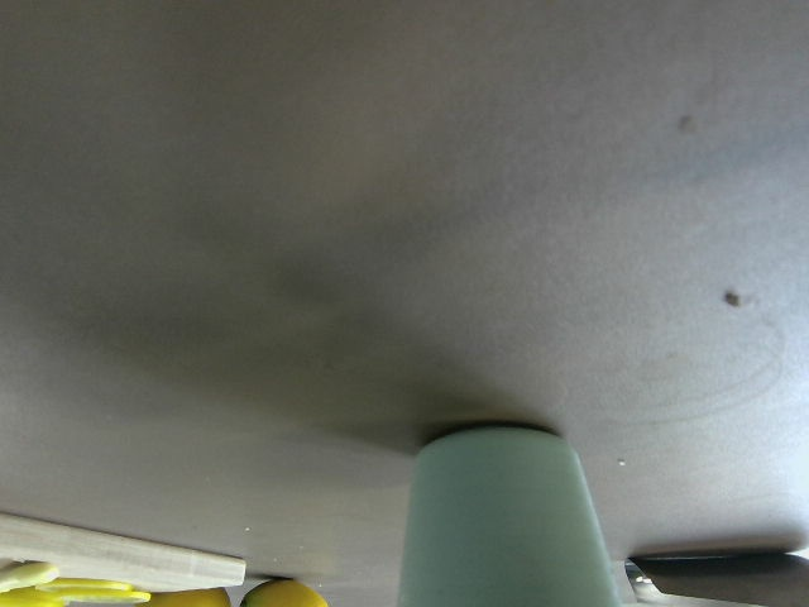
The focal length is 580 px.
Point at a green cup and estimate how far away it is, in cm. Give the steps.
Position in the image: (498, 519)
Edges: (407, 516), (597, 516)
Size in pixels = 597 - 407 = 190 px
Real size ≈ 5.6 cm
Depth = focal length · real size / size in pixels = 580 · 5.6 / 190 = 17.1 cm
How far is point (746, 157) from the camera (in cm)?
9.0
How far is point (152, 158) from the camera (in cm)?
8.9
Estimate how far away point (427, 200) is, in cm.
9.8
